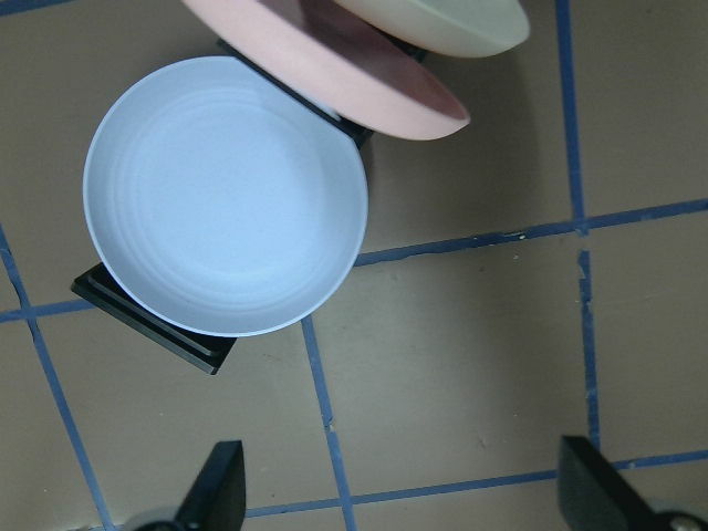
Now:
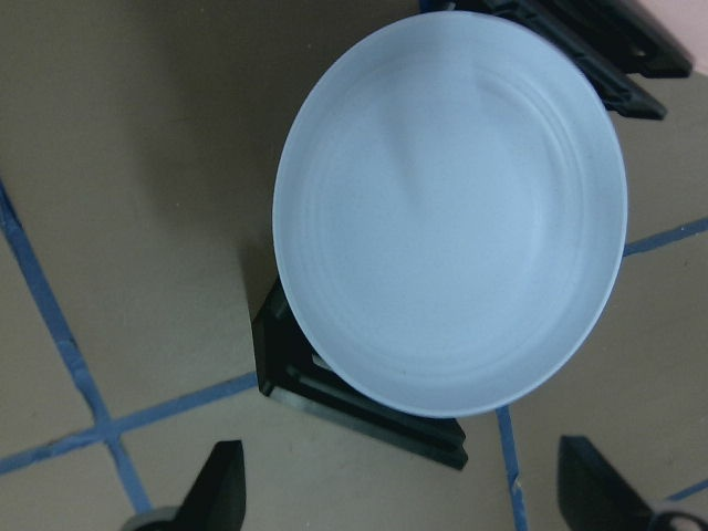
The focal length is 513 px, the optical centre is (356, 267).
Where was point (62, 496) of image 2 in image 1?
[1, 348]
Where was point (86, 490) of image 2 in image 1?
[15, 348]
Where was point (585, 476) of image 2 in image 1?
on the gripper
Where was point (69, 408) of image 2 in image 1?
[6, 293]
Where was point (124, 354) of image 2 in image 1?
[37, 265]
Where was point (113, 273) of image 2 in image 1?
[32, 214]
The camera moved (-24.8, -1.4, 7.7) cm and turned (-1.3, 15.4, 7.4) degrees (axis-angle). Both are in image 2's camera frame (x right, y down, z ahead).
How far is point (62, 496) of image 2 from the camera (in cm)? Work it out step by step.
Match in image 1: (1, 348)
Lens distortion: small
With the camera's turn undone = (1, 348) rotated by (1.3, -15.4, -7.4) degrees = (-235, 424)
Parallax in x = -235 - 62 = -297 px
Pixels from centre = -235 - 356 = -591 px
Depth = (focal length * move right - pixels from centre * move ahead) / parallax = (513 * (-24.8) - (-591) * 7.7) / (-297) = (-12722.4 - (-4550.7)) / (-297) = -8171.7 / (-297) = 27.5 cm
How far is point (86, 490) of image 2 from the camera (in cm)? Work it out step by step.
Match in image 1: (15, 348)
Lens distortion: small
With the camera's turn undone = (15, 348) rotated by (1.3, -15.4, -7.4) degrees = (-213, 421)
Parallax in x = -213 - 86 = -299 px
Pixels from centre = -213 - 356 = -569 px
Depth = (focal length * move right - pixels from centre * move ahead) / parallax = (513 * (-24.8) - (-569) * 7.7) / (-299) = (-12722.4 - (-4381.3)) / (-299) = -8341.1 / (-299) = 27.9 cm
